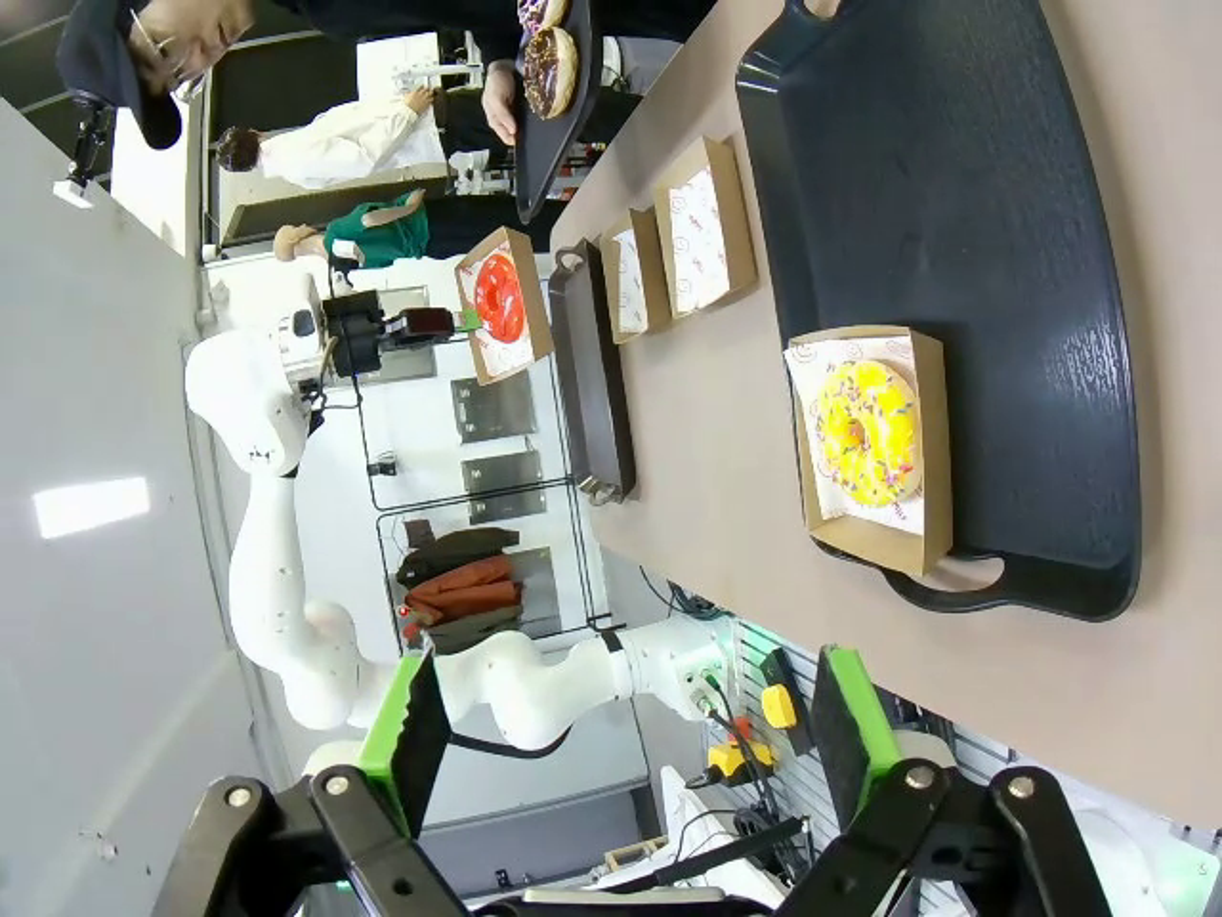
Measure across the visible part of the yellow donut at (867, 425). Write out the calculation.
Actual size ≈ 8.9 cm
Opposite edges: (861, 362), (874, 505)
Apparent size = √((874 − 861)² + (505 − 362)²) = 144 px
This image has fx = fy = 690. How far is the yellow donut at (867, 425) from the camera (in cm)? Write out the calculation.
Distance = focal length × actual size ÷ apparent size = 690 × 8.9 ÷ 144 = 42.6 cm
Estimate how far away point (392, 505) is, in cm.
416.8
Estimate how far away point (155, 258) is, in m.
3.20
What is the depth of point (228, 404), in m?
0.69
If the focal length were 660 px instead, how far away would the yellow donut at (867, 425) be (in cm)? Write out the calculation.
Distance = focal length × actual size ÷ apparent size = 660 × 8.9 ÷ 144 = 40.8 cm
